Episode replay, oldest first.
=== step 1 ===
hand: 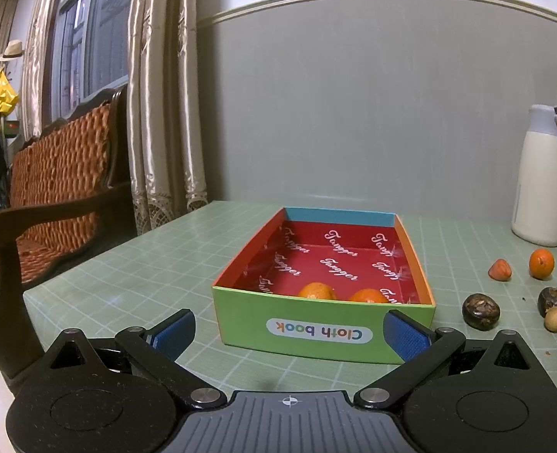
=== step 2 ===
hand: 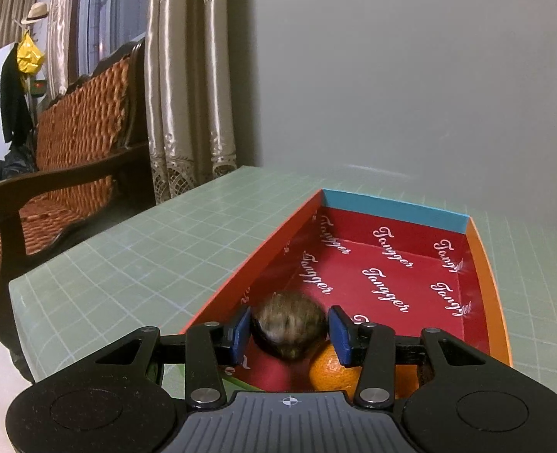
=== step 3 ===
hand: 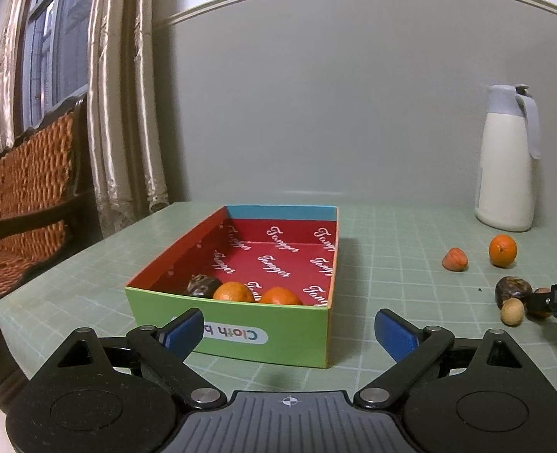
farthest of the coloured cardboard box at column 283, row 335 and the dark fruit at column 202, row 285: the dark fruit
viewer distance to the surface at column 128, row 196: 69.8 cm
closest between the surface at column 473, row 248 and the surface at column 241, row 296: the surface at column 241, row 296
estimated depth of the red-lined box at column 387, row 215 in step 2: 29.0 cm
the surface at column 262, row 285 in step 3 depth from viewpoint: 31.7 cm
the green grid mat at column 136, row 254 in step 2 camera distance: 31.1 cm
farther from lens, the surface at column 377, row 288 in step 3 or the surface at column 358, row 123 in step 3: the surface at column 358, row 123 in step 3
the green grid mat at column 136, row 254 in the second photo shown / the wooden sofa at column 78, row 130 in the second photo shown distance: 95.0 cm
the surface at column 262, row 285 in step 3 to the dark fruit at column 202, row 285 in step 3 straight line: 8.1 cm
